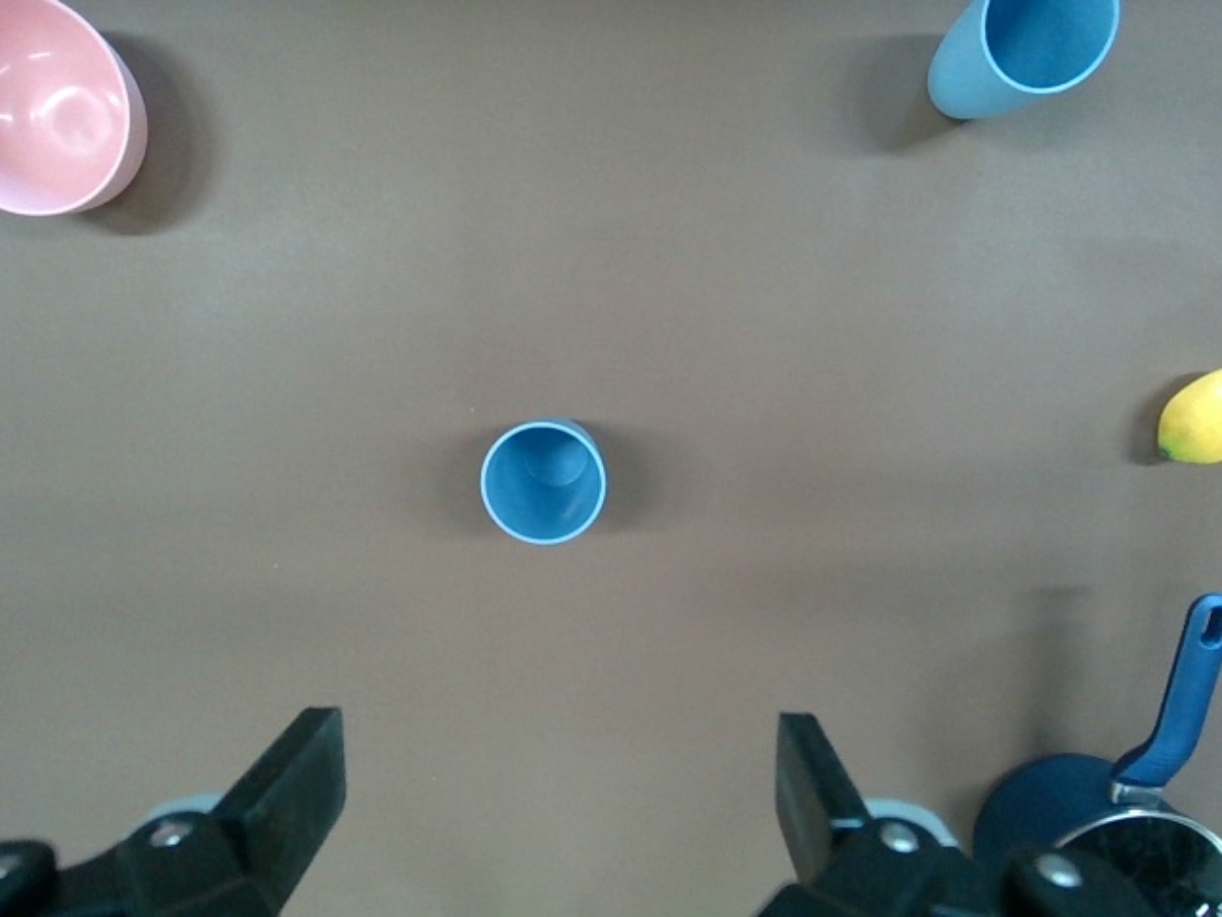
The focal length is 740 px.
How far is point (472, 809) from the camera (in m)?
0.627
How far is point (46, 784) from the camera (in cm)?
62.0
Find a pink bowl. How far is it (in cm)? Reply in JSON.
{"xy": [73, 123], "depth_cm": 51.0}
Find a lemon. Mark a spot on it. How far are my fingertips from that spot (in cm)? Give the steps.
Where the fingertips would meet: pixel (567, 730), depth ≈ 16.4 cm
Lemon: pixel (1190, 425), depth ≈ 52.7 cm
Ahead = object depth - fingertip depth = 52.7 - 16.4 = 36.3 cm
Right of the fingertips ≈ 42.5 cm
Down from the fingertips ≈ -8.6 cm
Straight-line distance = √(ahead² + right² + down²) = √(36.3² + 42.5² + (-8.6)²) = 56.5 cm
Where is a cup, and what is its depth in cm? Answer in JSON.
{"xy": [545, 476], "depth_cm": 56.4}
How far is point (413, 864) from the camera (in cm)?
63.7
